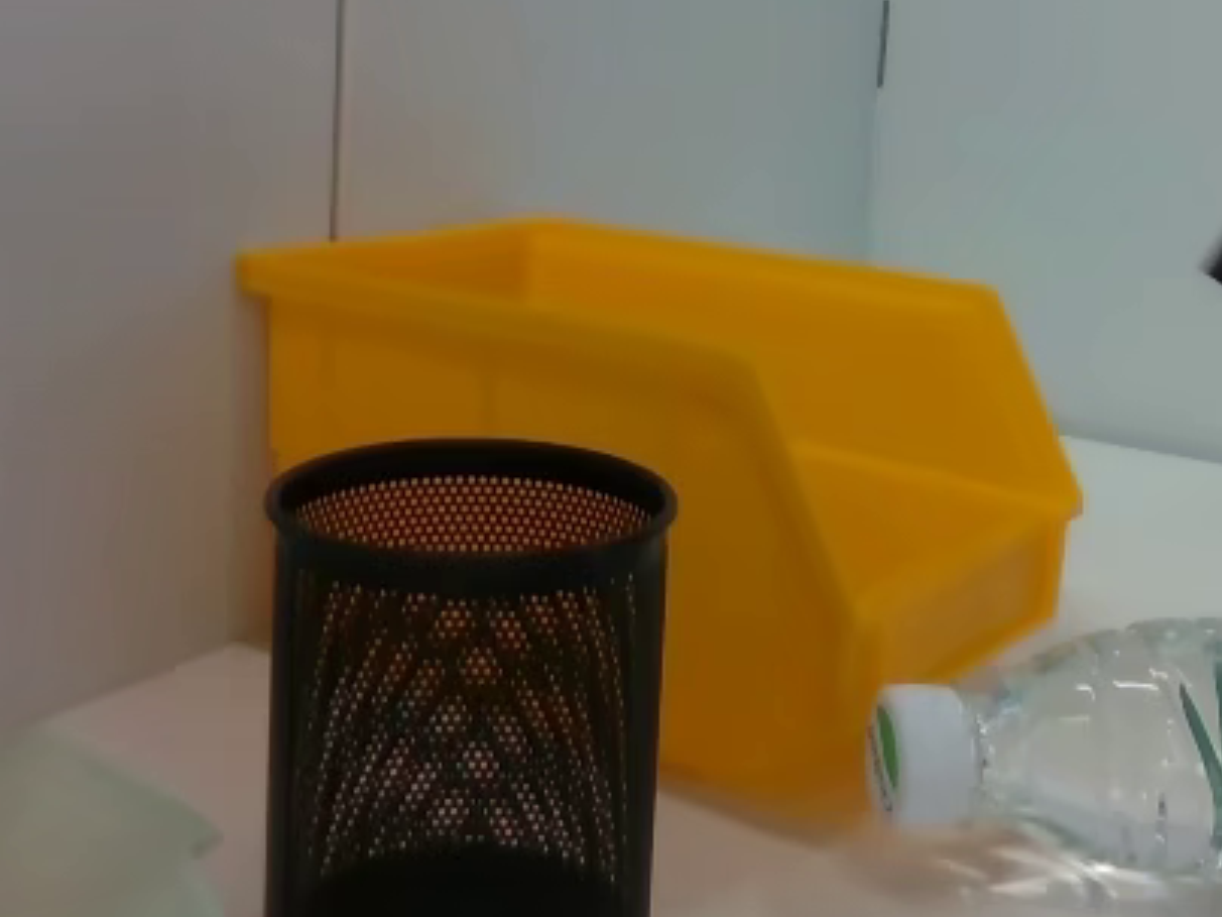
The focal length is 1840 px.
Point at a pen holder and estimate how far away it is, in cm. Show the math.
Location: (470, 718)
Edge pixels: (269, 696), (656, 699)
Span in pixels = √((656 − 269)² + (699 − 696)²) = 387 px
Real span ≈ 7.6 cm
Depth = focal length × real span / span in pixels = 1840 × 7.6 / 387 = 36.1 cm
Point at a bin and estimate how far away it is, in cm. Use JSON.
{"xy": [700, 446], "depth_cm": 45.8}
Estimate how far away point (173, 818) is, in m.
0.33
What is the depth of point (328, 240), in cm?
57.8
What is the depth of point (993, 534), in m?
0.51
